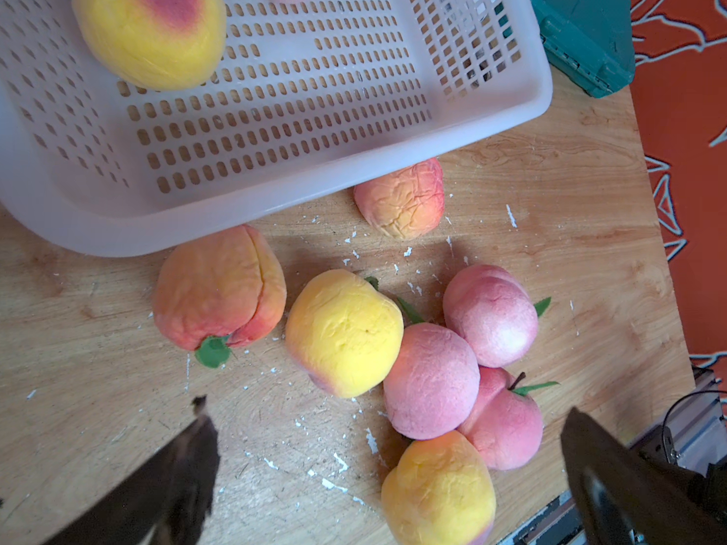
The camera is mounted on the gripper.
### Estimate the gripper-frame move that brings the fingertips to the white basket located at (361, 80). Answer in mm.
Left by 15mm, then up by 78mm, then forward by 279mm.

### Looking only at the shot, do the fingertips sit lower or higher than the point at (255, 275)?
Lower.

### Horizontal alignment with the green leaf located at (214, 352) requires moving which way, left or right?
Left.

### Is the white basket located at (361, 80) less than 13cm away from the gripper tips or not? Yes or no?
No.

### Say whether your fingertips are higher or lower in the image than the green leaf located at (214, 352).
Lower.

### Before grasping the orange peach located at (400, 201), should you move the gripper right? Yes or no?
Yes.

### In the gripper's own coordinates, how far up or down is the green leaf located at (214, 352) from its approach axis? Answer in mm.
Down by 48mm.

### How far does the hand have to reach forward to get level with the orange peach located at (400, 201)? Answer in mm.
171mm.

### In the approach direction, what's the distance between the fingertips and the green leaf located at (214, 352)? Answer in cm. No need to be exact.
8cm.

